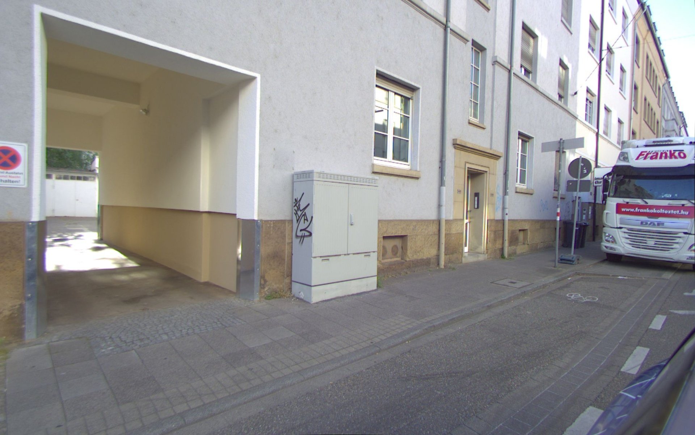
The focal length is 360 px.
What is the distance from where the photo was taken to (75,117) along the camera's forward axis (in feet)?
39.2

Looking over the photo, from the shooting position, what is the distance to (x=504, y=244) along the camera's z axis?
35.4ft

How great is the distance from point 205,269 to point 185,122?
2653 millimetres

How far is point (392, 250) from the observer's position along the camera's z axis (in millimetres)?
7421

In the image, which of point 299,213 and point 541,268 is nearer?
point 299,213

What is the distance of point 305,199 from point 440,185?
414cm

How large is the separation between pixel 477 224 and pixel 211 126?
7473 mm

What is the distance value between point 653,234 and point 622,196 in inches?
49.7

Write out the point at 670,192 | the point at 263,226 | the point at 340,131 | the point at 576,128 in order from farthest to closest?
the point at 576,128 > the point at 670,192 > the point at 340,131 > the point at 263,226

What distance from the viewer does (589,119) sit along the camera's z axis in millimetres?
17771

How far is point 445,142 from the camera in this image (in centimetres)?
823

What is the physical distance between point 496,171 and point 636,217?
167 inches

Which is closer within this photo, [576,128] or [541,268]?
[541,268]

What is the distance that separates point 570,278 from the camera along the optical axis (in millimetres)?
8059

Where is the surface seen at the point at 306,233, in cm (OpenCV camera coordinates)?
(-53, 28, 523)

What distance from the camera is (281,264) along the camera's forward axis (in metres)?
5.38

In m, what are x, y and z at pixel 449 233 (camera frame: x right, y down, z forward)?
(2.57, 0.48, 8.62)

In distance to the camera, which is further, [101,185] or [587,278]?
[101,185]

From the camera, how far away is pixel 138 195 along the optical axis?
9.06 metres

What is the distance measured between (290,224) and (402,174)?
9.48 feet

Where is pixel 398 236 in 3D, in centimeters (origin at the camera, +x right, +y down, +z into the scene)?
(116, 46, 755)

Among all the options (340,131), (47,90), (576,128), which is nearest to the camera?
(47,90)

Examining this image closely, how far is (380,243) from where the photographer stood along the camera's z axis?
6911 millimetres
